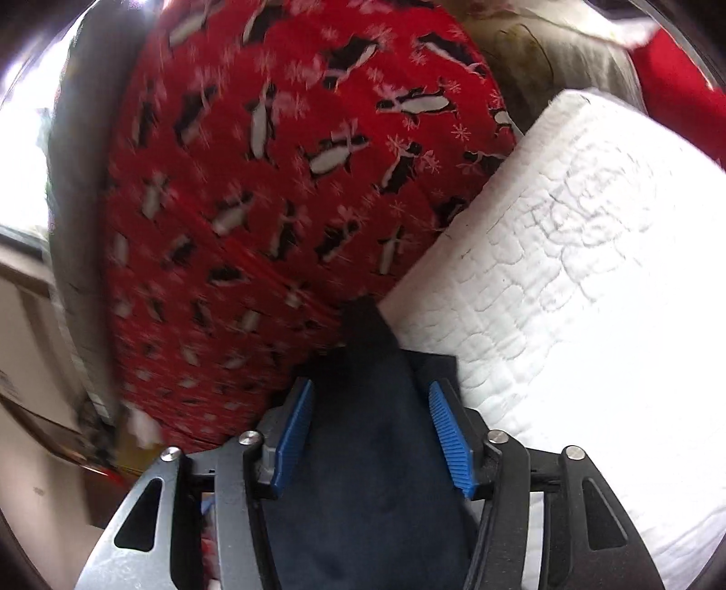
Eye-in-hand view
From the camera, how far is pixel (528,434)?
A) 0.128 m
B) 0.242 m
A
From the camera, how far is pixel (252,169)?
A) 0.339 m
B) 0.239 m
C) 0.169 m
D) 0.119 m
C
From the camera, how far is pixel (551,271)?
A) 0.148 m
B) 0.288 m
A
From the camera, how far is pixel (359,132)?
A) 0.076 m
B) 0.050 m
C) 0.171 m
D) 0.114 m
C
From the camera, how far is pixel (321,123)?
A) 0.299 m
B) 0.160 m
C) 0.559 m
B
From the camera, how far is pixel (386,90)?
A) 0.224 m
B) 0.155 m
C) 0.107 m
B
